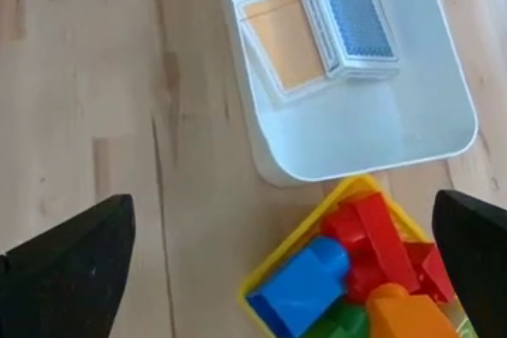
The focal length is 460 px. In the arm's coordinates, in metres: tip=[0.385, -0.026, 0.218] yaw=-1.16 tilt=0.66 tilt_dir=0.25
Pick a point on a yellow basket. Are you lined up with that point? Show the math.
Yellow basket: pixel (288, 259)
Spot straight below the gripper: (227, 259)
Offset right in the picture ≈ 0.030 m
Offset up in the picture ≈ -0.003 m
Picture right, in the arm's axes = (cos(yaw), sin(yaw)) = (cos(-1.16), sin(-1.16)) = (0.399, -0.917)
Picture up, in the arm's axes = (-sin(yaw), cos(yaw)) = (0.917, 0.399)
Move = offset right * picture right + offset up * picture up = 0.030 * (0.399, -0.917) + (-0.003) * (0.917, 0.399) = (0.009, -0.029) m
New position = tip + move = (0.385, -0.026) + (0.009, -0.029) = (0.394, -0.055) m
Distance to move = sqrt(0.009^2 + (-0.029)^2) = 0.030 m
Lined up (within 0.02 m)? 0.030 >= 0.02, so no
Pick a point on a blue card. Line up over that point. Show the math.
Blue card: pixel (350, 16)
Spot straight below the gripper: (227, 259)
Offset right in the picture ≈ 0.088 m
Offset up in the picture ≈ 0.174 m
Picture right, in the arm's axes = (cos(yaw), sin(yaw)) = (cos(-1.16), sin(-1.16)) = (0.399, -0.917)
Picture up, in the arm's axes = (-sin(yaw), cos(yaw)) = (0.917, 0.399)
Move = offset right * picture right + offset up * picture up = 0.088 * (0.399, -0.917) + 0.174 * (0.917, 0.399) = (0.195, -0.011) m
New position = tip + move = (0.385, -0.026) + (0.195, -0.011) = (0.580, -0.037) m
Distance to move = sqrt(0.195^2 + (-0.011)^2) = 0.195 m
Lined up already (within 0.02 m)? 0.195 >= 0.02, so no
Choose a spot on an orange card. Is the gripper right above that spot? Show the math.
Orange card: pixel (283, 41)
Spot straight below the gripper: (227, 259)
Offset right in the picture ≈ 0.038 m
Offset up in the picture ≈ 0.158 m
Picture right, in the arm's axes = (cos(yaw), sin(yaw)) = (cos(-1.16), sin(-1.16)) = (0.399, -0.917)
Picture up, in the arm's axes = (-sin(yaw), cos(yaw)) = (0.917, 0.399)
Move = offset right * picture right + offset up * picture up = 0.038 * (0.399, -0.917) + 0.158 * (0.917, 0.399) = (0.160, 0.028) m
New position = tip + move = (0.385, -0.026) + (0.160, 0.028) = (0.545, 0.002) m
Distance to move = sqrt(0.160^2 + 0.028^2) = 0.162 m
Lined up (within 0.02 m)? 0.162 >= 0.02, so no
